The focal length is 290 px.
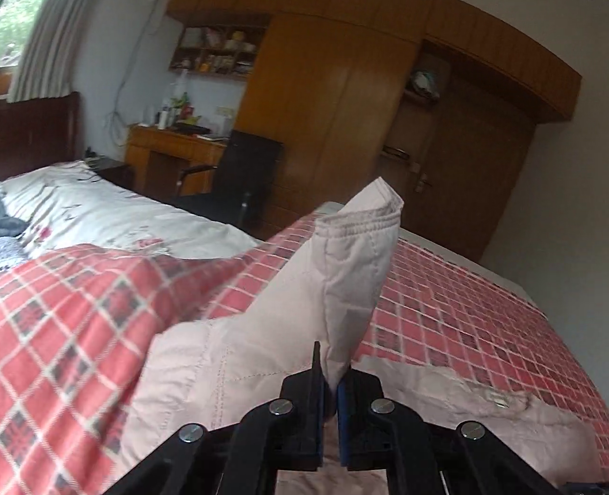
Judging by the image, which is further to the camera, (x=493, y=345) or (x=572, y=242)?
(x=572, y=242)

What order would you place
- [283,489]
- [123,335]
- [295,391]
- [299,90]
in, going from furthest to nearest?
[299,90]
[123,335]
[283,489]
[295,391]

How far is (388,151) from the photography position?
2069 mm

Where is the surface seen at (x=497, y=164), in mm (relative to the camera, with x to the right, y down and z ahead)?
(1847, -864, 2316)

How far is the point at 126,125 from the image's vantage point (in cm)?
233.8

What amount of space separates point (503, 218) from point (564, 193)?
0.927 m

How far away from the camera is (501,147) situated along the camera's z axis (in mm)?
2253

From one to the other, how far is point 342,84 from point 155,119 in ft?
6.356

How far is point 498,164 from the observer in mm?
2313

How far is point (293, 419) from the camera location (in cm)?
7.2

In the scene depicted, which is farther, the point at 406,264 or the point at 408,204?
the point at 408,204

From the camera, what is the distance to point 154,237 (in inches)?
45.14

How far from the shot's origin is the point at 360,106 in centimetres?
190.3

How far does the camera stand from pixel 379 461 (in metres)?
0.059

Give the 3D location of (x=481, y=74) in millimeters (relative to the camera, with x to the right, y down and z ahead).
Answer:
(1412, -1500, 1788)

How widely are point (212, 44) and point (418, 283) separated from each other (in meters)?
3.023

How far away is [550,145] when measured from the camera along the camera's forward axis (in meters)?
1.765

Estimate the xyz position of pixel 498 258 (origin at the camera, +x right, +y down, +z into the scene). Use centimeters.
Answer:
(176.0, 6.2, 224.3)

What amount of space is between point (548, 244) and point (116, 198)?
280.9 cm

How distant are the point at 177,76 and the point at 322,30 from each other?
1761 mm

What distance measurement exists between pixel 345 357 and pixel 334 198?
2126mm

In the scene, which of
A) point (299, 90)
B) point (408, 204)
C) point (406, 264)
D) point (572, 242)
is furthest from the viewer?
point (408, 204)
